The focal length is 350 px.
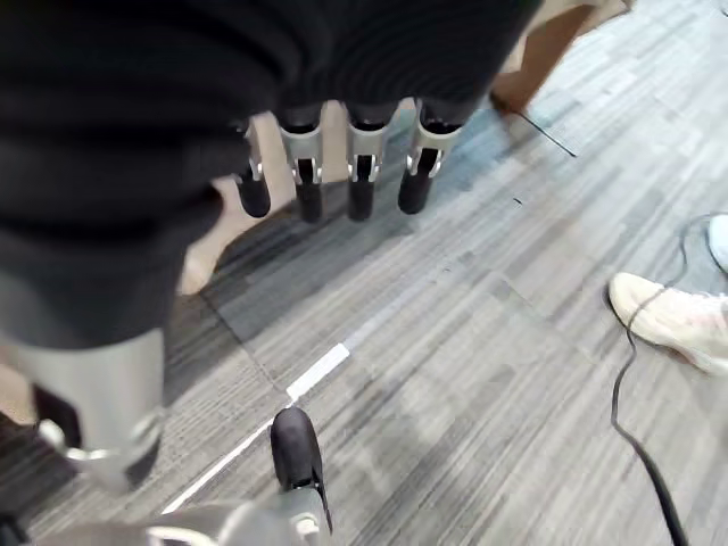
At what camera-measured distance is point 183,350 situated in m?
0.585

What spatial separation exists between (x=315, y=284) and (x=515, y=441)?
0.445 meters

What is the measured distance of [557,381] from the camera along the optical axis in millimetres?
668

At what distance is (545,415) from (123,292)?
0.722m

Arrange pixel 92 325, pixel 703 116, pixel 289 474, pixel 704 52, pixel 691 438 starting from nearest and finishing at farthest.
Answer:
pixel 92 325
pixel 289 474
pixel 691 438
pixel 703 116
pixel 704 52

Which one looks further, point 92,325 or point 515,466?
point 515,466

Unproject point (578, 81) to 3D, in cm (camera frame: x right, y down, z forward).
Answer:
(65.8, -62.9, 105.6)

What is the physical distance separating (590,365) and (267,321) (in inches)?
24.41

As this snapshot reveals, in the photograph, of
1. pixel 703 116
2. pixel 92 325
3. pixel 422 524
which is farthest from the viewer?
pixel 703 116

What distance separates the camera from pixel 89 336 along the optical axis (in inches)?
2.44

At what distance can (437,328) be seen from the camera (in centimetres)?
67.9

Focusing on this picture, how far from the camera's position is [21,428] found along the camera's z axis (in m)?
0.512

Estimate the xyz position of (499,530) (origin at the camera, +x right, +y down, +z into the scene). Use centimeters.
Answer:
(22.3, 36.7, 55.3)

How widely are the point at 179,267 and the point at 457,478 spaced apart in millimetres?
622

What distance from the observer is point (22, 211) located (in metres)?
0.050

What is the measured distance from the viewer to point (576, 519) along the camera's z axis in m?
0.573

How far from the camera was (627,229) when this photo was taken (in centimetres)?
85.7

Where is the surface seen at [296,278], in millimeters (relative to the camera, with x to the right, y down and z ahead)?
(-112, -30, 670)

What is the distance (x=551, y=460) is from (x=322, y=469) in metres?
0.386

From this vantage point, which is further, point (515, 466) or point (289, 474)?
point (515, 466)

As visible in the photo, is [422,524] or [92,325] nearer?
[92,325]

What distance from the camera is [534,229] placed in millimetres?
816

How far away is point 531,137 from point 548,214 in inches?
9.49
